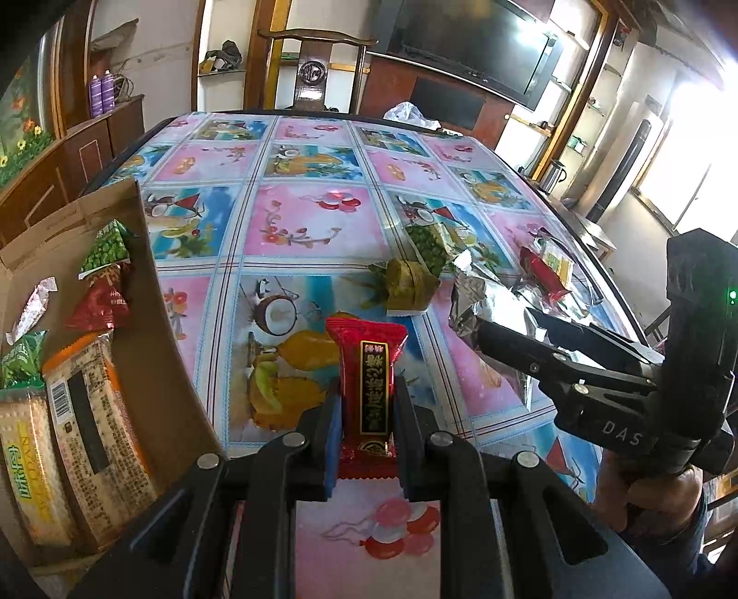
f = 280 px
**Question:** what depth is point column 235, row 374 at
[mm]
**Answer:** Approximately 155 mm.

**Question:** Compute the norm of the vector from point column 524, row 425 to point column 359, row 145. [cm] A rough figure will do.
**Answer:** My estimate is 46 cm.

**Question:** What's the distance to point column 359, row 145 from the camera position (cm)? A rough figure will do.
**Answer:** Its depth is about 42 cm.

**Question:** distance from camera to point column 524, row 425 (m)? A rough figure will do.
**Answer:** Point column 524, row 425 sits about 0.17 m away.

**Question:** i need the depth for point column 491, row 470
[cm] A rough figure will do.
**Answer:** 6 cm from the camera.

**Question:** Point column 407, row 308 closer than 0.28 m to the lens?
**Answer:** yep

